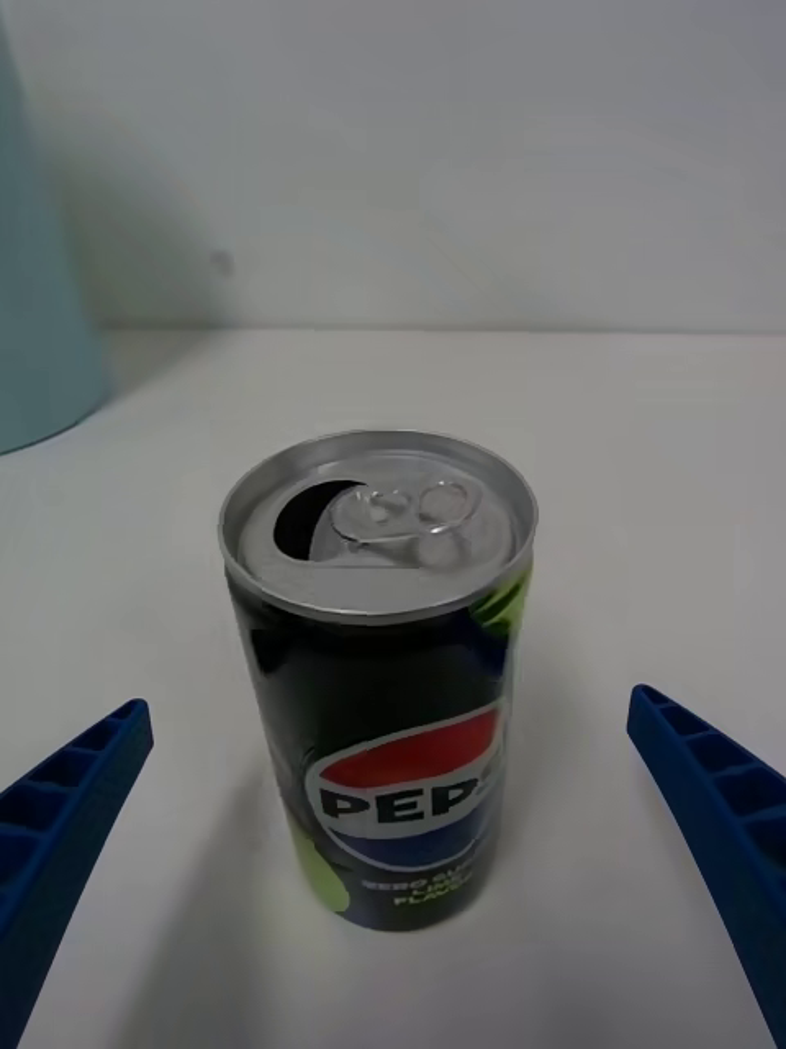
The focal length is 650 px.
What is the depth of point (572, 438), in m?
0.336
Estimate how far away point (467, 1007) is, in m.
0.135
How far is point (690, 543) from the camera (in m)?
0.260
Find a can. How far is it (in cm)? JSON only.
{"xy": [385, 672], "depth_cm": 9.3}
